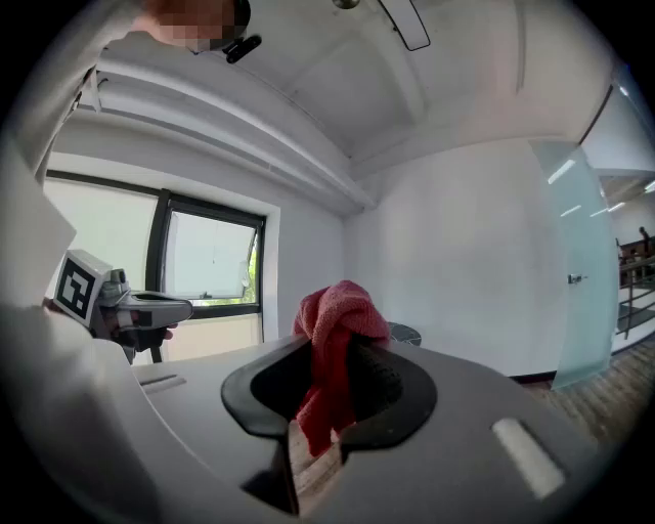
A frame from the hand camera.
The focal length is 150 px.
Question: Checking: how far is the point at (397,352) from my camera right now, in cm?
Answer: 7.2 cm.

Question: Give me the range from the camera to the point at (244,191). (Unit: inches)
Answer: 42.5 in.

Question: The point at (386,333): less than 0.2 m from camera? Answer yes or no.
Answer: Yes.

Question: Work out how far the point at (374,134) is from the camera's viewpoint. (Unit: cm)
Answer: 199.1 cm.

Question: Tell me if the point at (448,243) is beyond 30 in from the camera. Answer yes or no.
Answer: Yes.

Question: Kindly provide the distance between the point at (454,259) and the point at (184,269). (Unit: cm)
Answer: 248.1 cm.

